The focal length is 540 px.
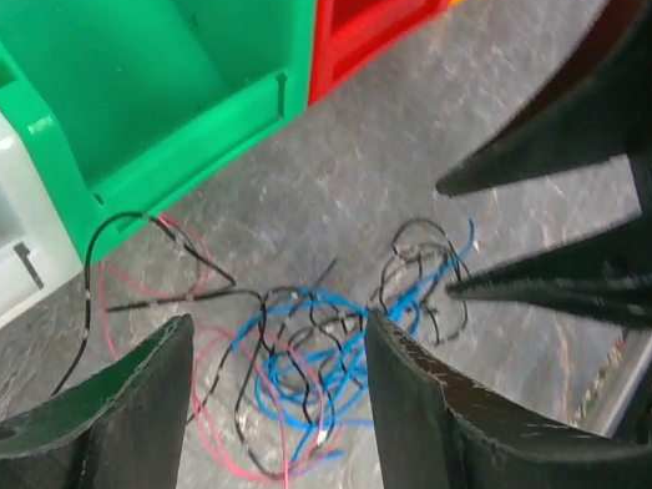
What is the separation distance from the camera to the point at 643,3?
0.159 metres

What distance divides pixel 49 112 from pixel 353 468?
0.739 ft

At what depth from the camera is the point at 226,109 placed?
0.210 meters

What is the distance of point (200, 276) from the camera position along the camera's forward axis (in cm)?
24.3

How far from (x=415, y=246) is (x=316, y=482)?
14.2 centimetres

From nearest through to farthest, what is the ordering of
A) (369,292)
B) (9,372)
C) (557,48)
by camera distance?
(9,372), (369,292), (557,48)

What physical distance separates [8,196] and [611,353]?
428mm

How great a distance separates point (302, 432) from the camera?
26.5 cm

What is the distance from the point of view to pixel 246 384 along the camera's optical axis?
251 millimetres

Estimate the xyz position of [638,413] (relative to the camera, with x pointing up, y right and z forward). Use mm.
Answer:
(-129, 237, 420)

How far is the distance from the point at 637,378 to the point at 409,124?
28.4cm

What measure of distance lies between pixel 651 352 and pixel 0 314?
0.470 m

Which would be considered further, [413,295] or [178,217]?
[413,295]

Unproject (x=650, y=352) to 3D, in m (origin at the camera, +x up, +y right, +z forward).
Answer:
(-0.088, 0.261, 0.449)

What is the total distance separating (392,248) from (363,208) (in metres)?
0.029

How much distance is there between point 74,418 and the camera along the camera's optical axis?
78mm

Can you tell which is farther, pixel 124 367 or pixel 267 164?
pixel 267 164

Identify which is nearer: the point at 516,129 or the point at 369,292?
the point at 516,129

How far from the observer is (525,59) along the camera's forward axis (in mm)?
398

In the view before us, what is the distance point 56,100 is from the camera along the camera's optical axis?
0.697ft

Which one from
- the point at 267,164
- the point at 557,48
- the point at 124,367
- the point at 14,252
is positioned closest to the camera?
the point at 124,367

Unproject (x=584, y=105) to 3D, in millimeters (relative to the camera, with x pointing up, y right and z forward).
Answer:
(49, 90, 196)

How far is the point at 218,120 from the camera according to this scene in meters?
0.209
